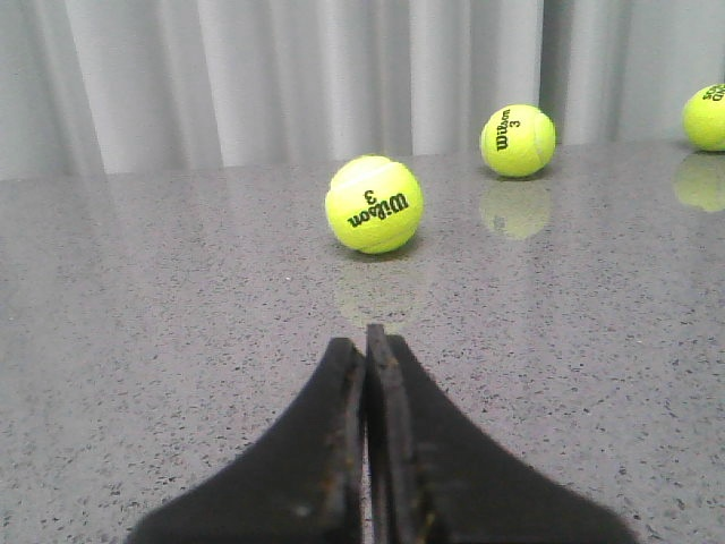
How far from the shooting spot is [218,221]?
0.501 m

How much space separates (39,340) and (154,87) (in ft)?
1.329

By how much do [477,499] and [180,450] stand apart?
0.198 meters

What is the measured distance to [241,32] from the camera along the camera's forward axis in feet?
2.023

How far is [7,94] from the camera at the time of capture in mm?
643

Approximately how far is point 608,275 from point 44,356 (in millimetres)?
330

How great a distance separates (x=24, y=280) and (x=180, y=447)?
0.862ft

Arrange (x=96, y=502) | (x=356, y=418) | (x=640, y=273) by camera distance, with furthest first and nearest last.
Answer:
(x=640, y=273) → (x=96, y=502) → (x=356, y=418)

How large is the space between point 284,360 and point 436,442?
0.217 meters

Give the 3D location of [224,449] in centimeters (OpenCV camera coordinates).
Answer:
(-5.7, 8.3, 23.0)

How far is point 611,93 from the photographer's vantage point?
64.9 centimetres

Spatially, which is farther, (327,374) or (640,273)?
(640,273)

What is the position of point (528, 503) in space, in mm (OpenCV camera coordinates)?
(18, 28, 62)

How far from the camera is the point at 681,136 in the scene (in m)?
0.653

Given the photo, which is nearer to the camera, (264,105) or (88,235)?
(88,235)

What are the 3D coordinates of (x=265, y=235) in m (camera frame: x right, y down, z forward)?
(-0.081, -0.010, 0.458)

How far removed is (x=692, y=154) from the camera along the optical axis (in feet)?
1.804

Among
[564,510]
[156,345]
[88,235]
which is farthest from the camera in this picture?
[88,235]

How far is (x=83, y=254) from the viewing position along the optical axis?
0.457m

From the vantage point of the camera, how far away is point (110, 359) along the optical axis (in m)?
0.302

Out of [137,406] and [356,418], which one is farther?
[137,406]

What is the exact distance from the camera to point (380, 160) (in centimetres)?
38.2

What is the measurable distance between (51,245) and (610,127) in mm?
603
